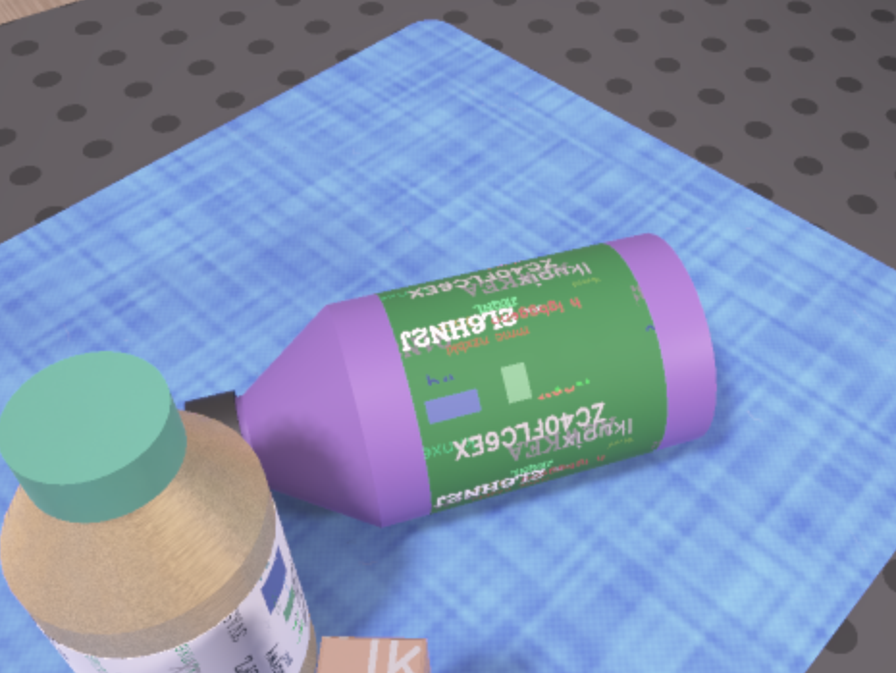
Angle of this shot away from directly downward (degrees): 41°
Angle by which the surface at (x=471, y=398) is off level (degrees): 43°
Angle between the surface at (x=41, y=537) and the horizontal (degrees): 59°
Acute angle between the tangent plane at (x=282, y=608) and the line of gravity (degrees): 0°
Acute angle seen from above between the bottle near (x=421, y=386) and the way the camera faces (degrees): 77°
